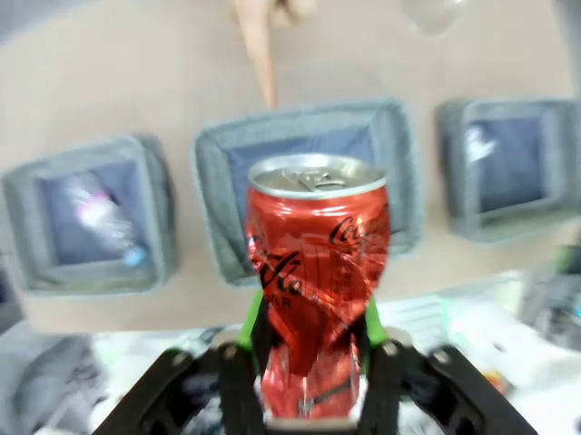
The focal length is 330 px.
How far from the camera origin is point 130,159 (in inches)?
17.77

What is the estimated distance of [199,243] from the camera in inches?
19.39

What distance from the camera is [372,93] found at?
18.26 inches

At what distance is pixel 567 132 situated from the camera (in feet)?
1.447

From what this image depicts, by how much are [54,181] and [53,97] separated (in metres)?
0.147

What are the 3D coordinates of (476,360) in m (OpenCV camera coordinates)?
(0.414, 0.313, 0.623)

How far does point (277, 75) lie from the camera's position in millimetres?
451

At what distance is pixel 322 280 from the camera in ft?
0.367

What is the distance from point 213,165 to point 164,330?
29.8cm

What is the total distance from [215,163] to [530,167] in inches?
21.81

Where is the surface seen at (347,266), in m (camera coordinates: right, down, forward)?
(0.018, 0.015, 0.111)

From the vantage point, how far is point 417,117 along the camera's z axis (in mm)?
474

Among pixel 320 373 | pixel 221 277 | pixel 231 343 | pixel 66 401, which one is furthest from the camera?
pixel 66 401

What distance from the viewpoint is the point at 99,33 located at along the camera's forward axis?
16.17 inches

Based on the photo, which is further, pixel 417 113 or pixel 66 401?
pixel 66 401

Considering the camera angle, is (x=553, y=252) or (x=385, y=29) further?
(x=553, y=252)

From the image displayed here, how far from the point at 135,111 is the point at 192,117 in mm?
95

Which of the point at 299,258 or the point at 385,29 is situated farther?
the point at 385,29

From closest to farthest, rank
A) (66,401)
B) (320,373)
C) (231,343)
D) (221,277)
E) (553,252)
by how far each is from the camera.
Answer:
(231,343) → (320,373) → (221,277) → (553,252) → (66,401)

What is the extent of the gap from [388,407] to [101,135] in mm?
532

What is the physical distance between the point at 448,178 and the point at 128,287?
0.524 metres

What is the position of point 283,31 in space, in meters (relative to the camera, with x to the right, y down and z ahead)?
(-0.016, -0.288, 0.437)

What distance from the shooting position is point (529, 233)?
0.446m
